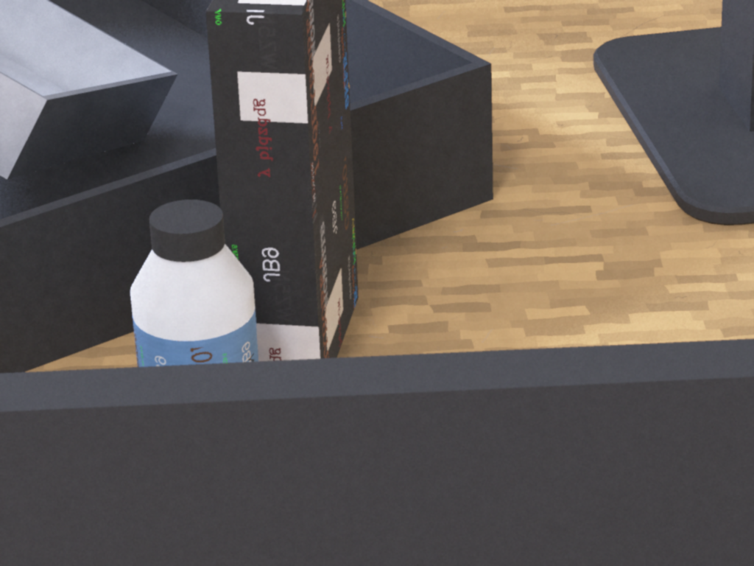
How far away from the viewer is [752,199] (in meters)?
1.199

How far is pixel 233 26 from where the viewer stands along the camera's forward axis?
987 millimetres

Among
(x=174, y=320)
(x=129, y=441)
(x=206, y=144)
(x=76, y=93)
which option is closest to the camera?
(x=129, y=441)

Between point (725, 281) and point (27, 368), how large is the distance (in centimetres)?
32.9

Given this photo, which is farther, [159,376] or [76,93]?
[76,93]

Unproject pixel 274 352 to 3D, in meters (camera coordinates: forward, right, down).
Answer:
(1.061, -0.045, 0.030)

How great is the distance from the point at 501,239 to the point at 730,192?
0.118 m

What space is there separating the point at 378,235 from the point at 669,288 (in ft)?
0.484

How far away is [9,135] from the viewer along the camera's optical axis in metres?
1.083

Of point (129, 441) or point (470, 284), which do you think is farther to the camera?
point (470, 284)

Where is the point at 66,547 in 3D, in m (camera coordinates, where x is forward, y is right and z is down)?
(0.673, -0.086, 0.073)

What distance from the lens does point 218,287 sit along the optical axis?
0.988 meters

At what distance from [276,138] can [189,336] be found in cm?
9.1

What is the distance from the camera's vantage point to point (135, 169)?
1268mm

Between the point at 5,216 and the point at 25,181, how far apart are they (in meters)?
0.039

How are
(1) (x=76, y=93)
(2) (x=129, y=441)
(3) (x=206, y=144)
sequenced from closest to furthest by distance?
(2) (x=129, y=441)
(1) (x=76, y=93)
(3) (x=206, y=144)

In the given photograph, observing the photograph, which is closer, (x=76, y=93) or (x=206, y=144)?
(x=76, y=93)

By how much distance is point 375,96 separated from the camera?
1165mm

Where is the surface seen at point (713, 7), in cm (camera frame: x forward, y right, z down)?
(143.6, 19.9, -16.2)

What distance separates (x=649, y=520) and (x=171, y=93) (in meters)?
0.721

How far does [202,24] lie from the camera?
55.67 inches

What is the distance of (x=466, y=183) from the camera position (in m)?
1.215

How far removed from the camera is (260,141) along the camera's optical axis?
1.011m
